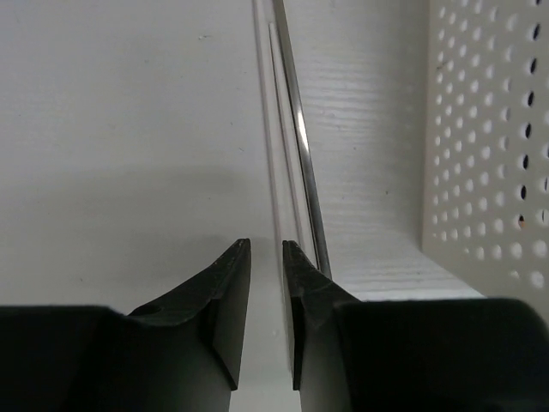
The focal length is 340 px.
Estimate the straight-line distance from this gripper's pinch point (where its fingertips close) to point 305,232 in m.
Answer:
0.031

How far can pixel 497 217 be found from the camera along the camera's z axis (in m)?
0.112

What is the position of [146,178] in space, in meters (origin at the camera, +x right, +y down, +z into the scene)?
(-0.065, -0.016, 0.168)

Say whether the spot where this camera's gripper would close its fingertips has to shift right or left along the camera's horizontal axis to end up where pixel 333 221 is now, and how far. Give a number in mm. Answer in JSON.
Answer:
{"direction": "right", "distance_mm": 35}

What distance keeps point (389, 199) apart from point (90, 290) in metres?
0.163

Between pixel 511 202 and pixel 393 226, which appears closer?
pixel 511 202

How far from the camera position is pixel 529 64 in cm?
9.6

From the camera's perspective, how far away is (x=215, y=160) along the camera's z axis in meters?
0.166

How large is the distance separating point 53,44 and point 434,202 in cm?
19.5

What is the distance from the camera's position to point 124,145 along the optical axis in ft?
0.541

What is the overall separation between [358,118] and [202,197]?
0.087 meters

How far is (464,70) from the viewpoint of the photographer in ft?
0.425

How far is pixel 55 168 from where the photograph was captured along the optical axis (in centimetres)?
16.7

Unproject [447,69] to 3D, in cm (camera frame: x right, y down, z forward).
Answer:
(7.2, -5.9, 14.0)

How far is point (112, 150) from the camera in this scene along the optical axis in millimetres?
165

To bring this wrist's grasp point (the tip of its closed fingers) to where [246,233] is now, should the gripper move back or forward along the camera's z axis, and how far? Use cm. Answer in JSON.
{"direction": "forward", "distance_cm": 2.3}

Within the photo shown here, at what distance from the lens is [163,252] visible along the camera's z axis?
0.174m

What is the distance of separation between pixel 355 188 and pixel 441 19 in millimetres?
82

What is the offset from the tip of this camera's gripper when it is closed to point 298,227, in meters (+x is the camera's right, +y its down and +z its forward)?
(0.017, -0.007, 0.022)

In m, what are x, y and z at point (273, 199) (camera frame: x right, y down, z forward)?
(-0.002, -0.006, 0.170)

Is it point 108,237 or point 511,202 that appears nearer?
point 511,202

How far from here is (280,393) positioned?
0.612 ft

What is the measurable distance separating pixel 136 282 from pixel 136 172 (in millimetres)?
58

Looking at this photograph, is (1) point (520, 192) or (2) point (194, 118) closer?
(1) point (520, 192)

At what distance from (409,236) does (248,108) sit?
4.10 inches
